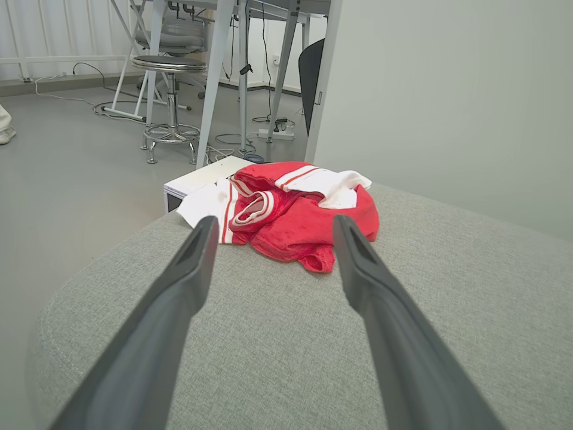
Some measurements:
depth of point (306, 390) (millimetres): 221
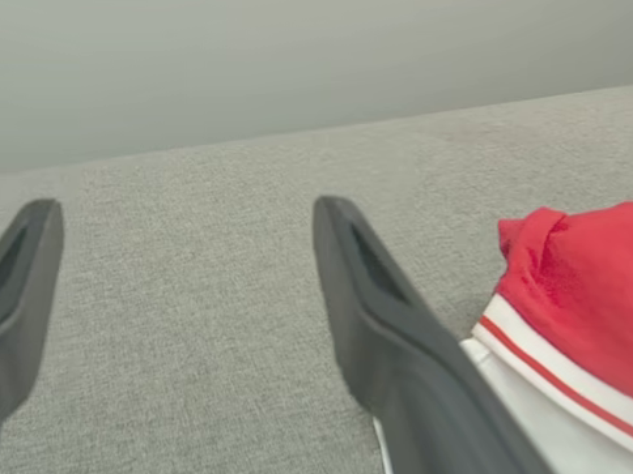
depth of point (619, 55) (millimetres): 817
